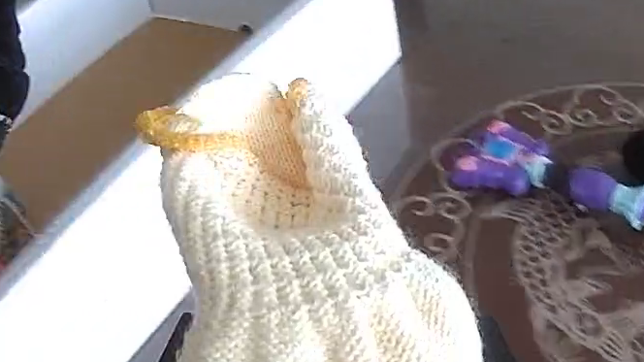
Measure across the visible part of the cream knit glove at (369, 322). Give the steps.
True span ≈ 5.1 cm
Edge pixels: (183, 342), (473, 312)
Apparent span = √((473 − 183)² + (342 − 312)²) = 292 px
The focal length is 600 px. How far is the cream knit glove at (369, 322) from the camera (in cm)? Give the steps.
Depth = focal length × true span / apparent span = 600 × 5.1 / 292 = 10.5 cm
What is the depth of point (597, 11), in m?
0.50
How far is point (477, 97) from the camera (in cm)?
44.4
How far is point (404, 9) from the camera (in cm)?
55.3
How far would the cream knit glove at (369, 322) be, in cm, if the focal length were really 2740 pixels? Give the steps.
Depth = focal length × true span / apparent span = 2740 × 5.1 / 292 = 47.9 cm
